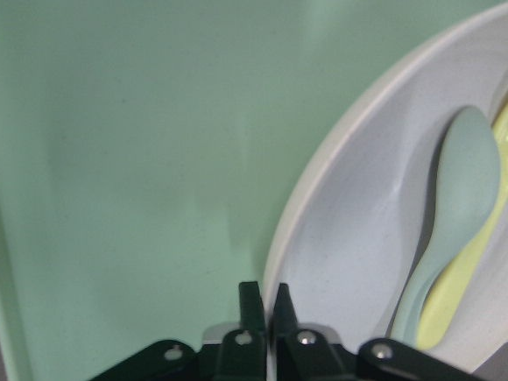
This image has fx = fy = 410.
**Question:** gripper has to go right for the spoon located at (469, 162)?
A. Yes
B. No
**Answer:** A

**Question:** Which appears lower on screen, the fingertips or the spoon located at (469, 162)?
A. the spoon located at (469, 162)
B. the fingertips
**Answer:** B

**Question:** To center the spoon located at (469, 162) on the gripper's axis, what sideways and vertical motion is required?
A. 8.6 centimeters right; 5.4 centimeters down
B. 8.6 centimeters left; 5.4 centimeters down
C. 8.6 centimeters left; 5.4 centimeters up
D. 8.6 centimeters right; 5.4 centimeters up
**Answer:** D

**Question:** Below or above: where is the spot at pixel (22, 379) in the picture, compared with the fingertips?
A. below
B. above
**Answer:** A

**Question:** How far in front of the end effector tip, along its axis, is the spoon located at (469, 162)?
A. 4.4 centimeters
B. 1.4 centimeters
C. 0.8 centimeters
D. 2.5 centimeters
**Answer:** D

